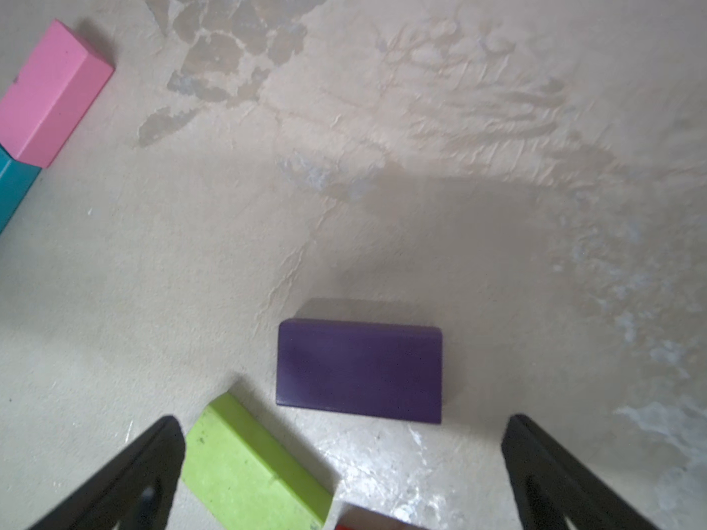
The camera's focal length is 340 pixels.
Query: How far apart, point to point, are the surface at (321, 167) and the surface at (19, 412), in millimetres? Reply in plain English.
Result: A string stretched from the surface at (321, 167) to the surface at (19, 412) would measure 190 millimetres.
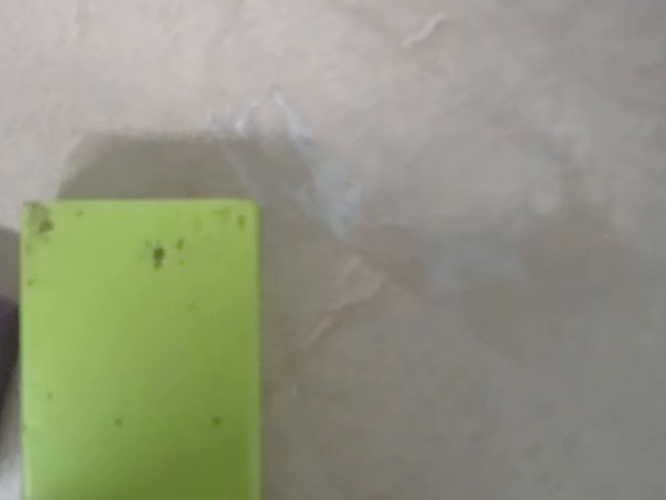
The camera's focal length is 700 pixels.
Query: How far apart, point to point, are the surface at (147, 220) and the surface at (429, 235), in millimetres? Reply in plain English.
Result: A string stretched from the surface at (147, 220) to the surface at (429, 235) would measure 41 millimetres.
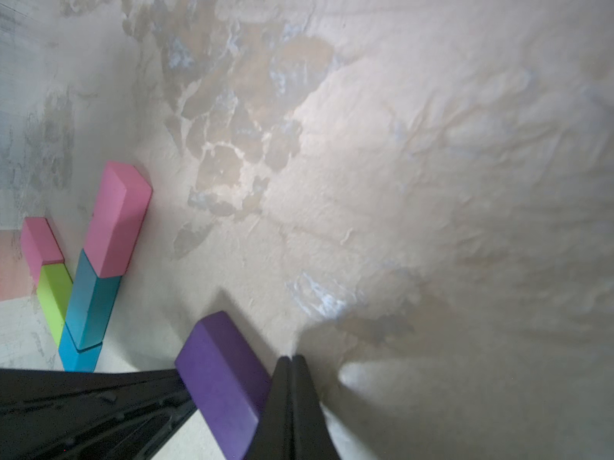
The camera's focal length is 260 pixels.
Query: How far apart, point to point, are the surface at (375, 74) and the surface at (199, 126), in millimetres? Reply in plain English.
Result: A string stretched from the surface at (375, 74) to the surface at (199, 126) would measure 85 millimetres.
